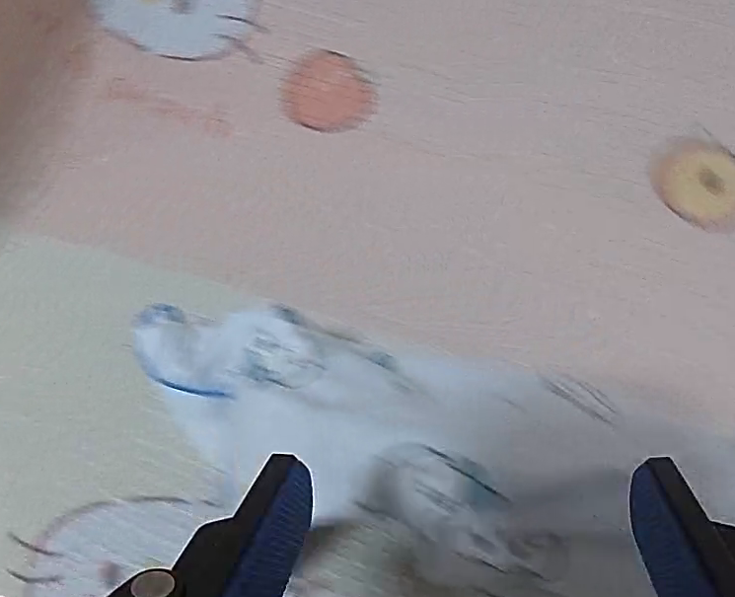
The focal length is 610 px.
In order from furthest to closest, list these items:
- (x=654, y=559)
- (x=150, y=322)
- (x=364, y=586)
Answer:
(x=150, y=322) > (x=364, y=586) > (x=654, y=559)

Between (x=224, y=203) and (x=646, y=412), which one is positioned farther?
(x=224, y=203)

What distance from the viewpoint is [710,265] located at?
328mm

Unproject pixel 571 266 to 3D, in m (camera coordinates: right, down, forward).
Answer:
(0.116, -0.018, 0.332)

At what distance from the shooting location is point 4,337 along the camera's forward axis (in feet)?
0.997

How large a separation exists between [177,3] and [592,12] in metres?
0.305

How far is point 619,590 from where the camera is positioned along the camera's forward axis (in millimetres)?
206

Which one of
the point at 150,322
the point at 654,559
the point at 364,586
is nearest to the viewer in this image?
the point at 654,559

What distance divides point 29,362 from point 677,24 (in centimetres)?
45.3

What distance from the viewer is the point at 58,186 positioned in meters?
0.369

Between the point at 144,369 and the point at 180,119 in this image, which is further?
the point at 180,119

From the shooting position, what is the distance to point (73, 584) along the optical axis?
0.718ft

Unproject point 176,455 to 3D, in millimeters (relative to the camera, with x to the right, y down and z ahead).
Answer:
(-89, 70, 263)

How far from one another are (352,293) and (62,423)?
16.8 centimetres

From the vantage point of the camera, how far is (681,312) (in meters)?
0.312

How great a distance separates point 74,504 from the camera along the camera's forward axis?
0.243m

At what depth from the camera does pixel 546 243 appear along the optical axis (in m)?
0.343

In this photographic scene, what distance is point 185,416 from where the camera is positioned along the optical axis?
276mm

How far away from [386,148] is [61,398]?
0.250m

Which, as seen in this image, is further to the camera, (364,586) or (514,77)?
(514,77)

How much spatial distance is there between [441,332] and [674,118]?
220 mm

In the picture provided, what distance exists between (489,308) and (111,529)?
0.716ft

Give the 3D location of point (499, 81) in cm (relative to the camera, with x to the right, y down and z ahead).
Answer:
(8.5, -14.5, 38.0)
